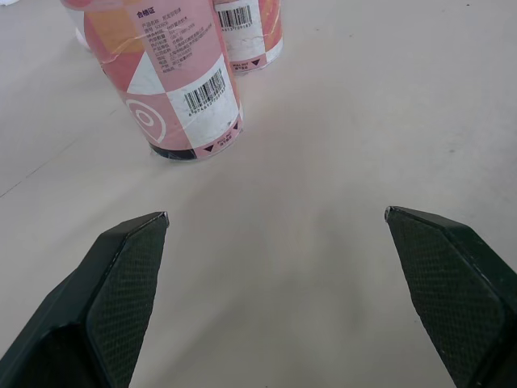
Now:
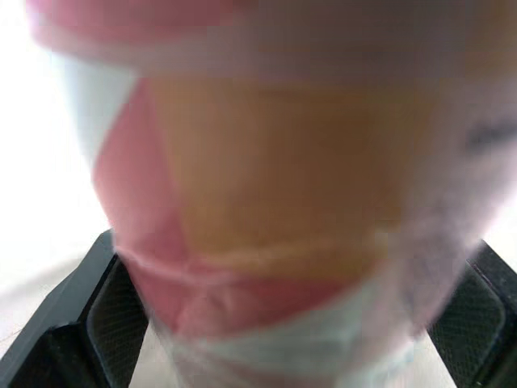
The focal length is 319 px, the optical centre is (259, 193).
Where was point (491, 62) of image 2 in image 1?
out of view
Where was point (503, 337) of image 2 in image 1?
on the gripper
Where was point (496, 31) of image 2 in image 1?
out of view
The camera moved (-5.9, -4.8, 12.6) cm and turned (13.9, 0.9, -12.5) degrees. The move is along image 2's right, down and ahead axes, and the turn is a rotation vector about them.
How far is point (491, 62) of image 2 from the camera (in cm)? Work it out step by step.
Same point in image 1: out of view, so can't triangulate
Depth by eye ~ 14.0 cm
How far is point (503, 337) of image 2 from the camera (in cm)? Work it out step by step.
Same point in image 1: it moves with the camera, so can't triangulate
Depth by eye ~ 5.7 cm
